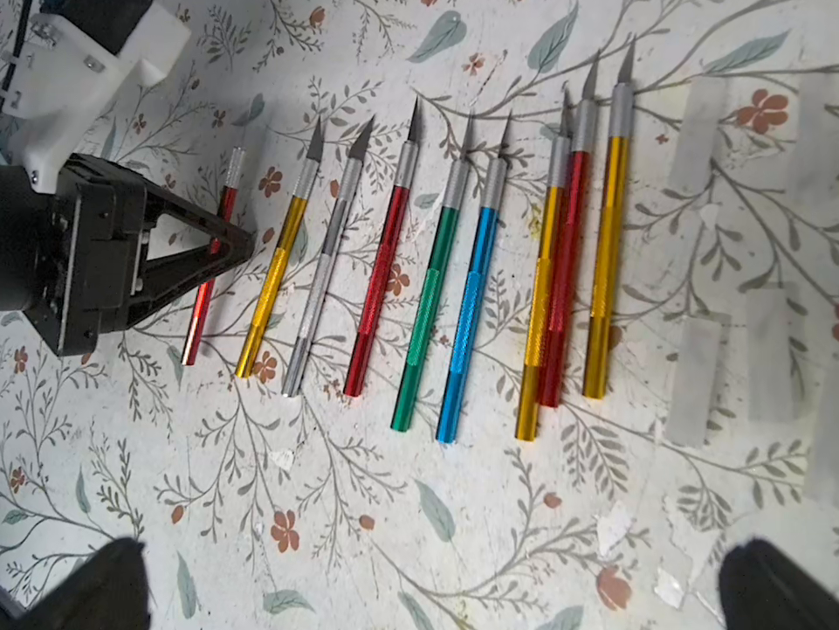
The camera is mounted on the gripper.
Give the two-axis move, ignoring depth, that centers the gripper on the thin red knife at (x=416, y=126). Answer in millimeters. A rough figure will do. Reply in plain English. Before approaching the thin red knife at (x=416, y=126), the arm must first move 17 mm to the left and 6 mm up.
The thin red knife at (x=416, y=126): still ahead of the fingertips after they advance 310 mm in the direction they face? no
